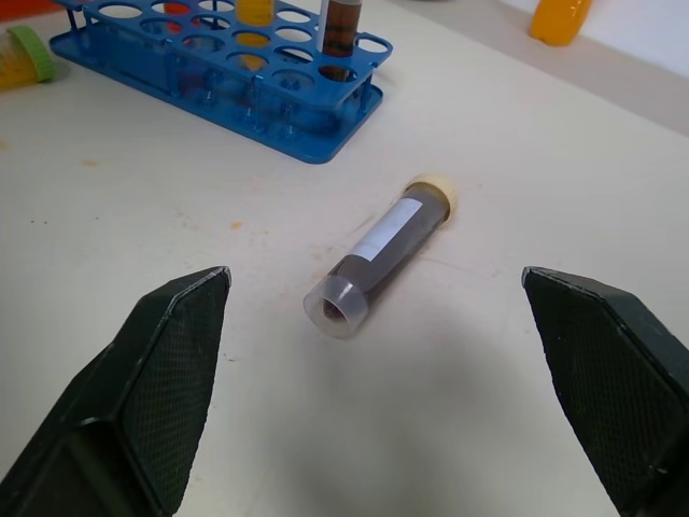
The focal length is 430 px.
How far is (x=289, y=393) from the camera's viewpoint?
0.176 m

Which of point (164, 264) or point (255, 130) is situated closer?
point (164, 264)

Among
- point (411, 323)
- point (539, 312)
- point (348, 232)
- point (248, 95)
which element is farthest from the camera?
point (248, 95)

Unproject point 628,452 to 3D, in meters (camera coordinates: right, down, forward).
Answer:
(0.045, 0.030, 0.065)

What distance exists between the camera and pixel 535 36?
554 mm

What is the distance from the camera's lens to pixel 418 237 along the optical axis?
0.740 ft

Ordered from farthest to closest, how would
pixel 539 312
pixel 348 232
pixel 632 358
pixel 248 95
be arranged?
pixel 248 95, pixel 348 232, pixel 539 312, pixel 632 358

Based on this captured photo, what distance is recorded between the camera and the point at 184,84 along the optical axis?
0.305 metres

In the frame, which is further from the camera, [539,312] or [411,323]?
[411,323]

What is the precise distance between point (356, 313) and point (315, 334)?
26mm

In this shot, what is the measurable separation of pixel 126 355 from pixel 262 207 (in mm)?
201

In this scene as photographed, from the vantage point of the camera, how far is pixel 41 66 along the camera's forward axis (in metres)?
0.288

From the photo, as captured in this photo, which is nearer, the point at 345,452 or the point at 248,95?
the point at 345,452

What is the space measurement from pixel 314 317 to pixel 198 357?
0.124 metres

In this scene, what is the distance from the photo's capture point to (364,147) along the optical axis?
318 mm

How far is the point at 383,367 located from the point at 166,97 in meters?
0.244

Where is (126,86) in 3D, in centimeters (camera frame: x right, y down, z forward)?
(-16.0, -12.8, 31.4)

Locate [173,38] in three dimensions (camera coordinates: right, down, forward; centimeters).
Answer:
(-11.2, -14.8, 28.4)

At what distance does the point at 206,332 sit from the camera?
0.085 meters

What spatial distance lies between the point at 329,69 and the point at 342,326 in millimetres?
195

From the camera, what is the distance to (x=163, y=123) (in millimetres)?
294

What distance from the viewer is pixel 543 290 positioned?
0.092 meters

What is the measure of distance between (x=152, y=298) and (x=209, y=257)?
15.5 centimetres
